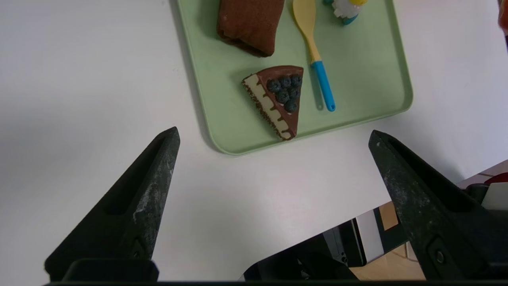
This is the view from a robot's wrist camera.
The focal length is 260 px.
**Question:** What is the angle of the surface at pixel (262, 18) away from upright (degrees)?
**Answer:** 76°

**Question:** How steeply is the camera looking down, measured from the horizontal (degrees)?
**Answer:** 67°

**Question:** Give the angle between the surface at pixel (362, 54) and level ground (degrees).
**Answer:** 0°

